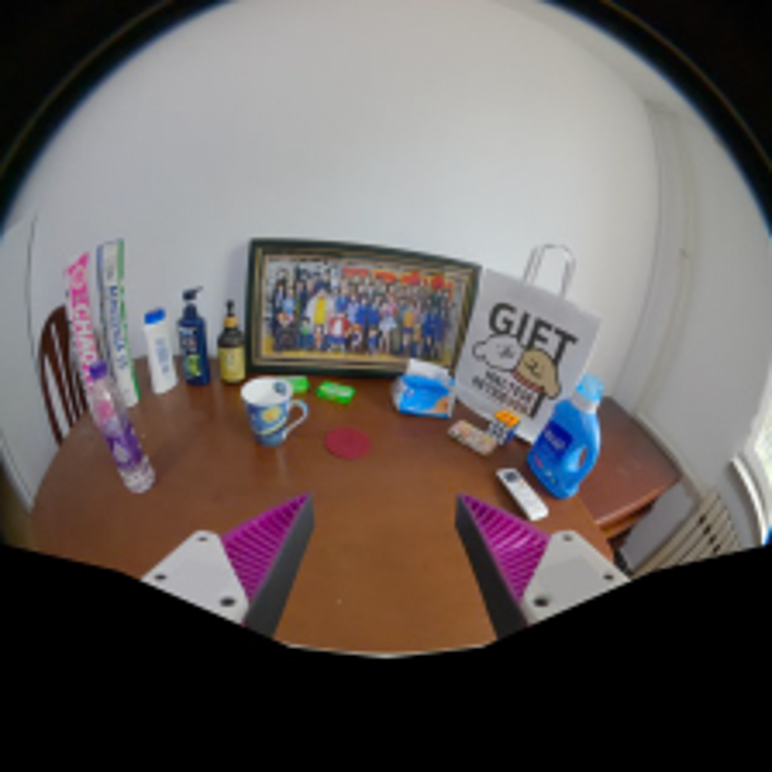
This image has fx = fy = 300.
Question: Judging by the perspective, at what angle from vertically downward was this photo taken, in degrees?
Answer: roughly 60 deg

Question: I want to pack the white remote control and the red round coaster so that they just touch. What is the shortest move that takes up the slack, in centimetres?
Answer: roughly 25.9 centimeters

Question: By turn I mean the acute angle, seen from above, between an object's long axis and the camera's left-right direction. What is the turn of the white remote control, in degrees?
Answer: roughly 75 deg

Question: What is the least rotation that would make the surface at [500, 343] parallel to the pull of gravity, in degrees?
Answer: roughly 3 deg

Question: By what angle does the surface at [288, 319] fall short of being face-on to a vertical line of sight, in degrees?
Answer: roughly 79 deg

